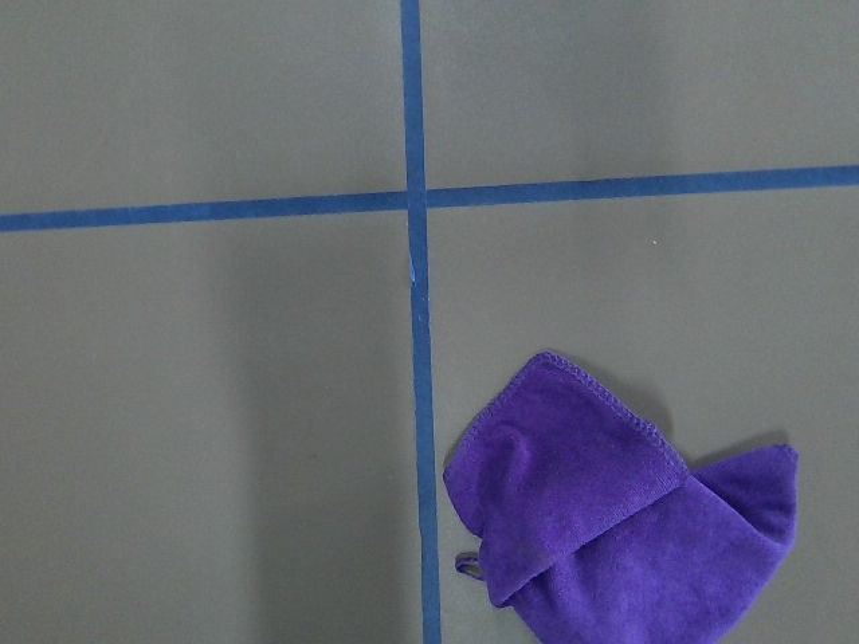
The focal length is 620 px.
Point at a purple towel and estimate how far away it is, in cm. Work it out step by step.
Position in the image: (615, 546)
Edge pixels: (453, 460), (764, 583)
Span in the image = sqrt((764 - 453)**2 + (583 - 460)**2) = 334 px
Real span ~ 16.7 cm
Depth = focal length * real span / span in the image = 620 * 16.7 / 334 = 31.0 cm
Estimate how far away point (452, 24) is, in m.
0.33
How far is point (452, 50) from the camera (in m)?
0.33
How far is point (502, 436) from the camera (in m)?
0.33
